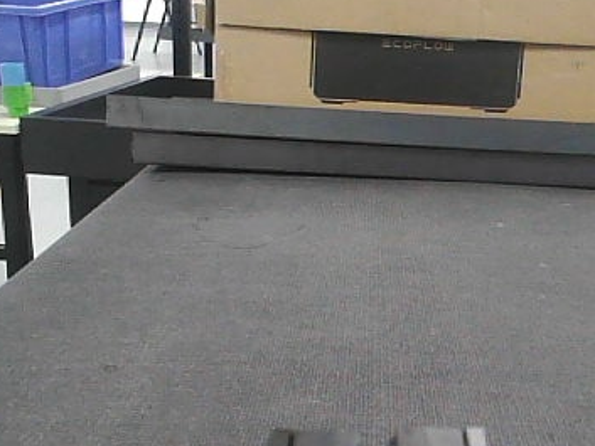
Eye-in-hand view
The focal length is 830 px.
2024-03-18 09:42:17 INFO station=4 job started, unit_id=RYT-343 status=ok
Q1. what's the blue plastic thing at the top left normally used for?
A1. storing or carrying things

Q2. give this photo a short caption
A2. an empty grey work surface seen from a robot gripper

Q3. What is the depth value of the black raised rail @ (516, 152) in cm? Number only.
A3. 93.5

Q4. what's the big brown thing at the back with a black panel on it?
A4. a cardboard box

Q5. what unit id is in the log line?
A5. RYT-343

